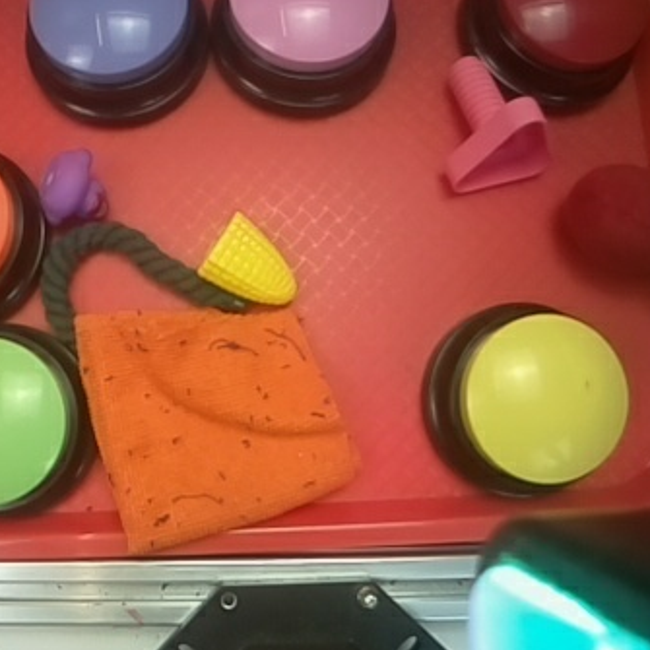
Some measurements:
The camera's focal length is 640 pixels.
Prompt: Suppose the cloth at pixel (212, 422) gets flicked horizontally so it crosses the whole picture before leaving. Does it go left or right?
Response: right

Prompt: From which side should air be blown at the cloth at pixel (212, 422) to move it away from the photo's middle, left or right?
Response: right

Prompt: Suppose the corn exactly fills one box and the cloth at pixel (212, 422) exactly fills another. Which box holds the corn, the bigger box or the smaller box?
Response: the smaller box

